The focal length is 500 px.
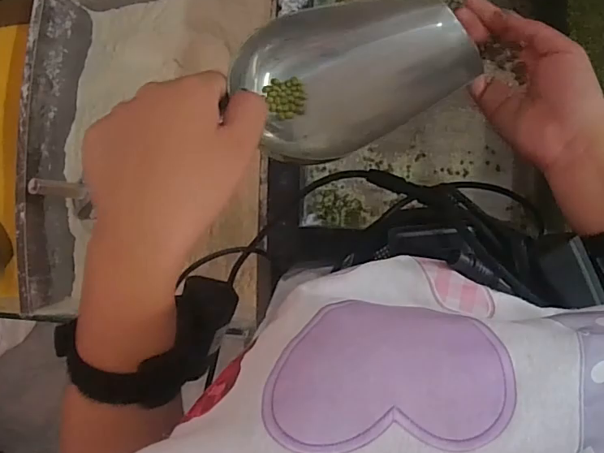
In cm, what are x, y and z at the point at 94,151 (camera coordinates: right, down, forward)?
(-10.4, -4.0, 23.5)

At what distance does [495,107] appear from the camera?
30.2 cm

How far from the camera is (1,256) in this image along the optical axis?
55.7 cm

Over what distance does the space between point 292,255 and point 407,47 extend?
0.226 meters

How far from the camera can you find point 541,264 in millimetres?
252

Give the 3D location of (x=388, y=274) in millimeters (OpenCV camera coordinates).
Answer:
(38, 21, 217)

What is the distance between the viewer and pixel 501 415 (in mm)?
140

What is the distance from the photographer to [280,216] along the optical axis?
449mm

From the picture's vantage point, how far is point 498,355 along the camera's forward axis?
0.153 metres

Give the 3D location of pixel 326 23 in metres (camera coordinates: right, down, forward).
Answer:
(0.012, -0.122, 0.283)

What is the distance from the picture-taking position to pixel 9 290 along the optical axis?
549 millimetres

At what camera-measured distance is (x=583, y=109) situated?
25.7 cm

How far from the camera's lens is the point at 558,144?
265 millimetres
